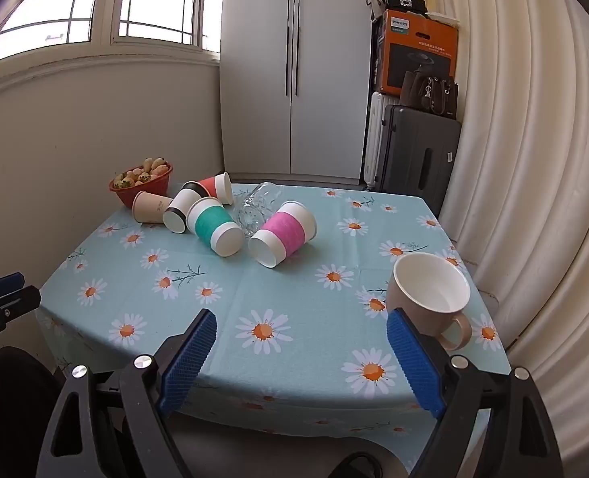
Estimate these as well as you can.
farther item, the black-and-white cup at x=181, y=212 vs the green-banded cup at x=214, y=226 = The black-and-white cup
farther item, the beige mug at x=428, y=298 vs the brown cup at x=152, y=207 = The brown cup
farther item, the red cup at x=217, y=187 vs the surface at x=222, y=142 = The surface at x=222, y=142
farther item, the pink-banded cup at x=284, y=233 vs the surface at x=188, y=88 = The surface at x=188, y=88
farther item, the surface at x=164, y=366 vs the blue daisy tablecloth at x=303, y=302 = The blue daisy tablecloth at x=303, y=302
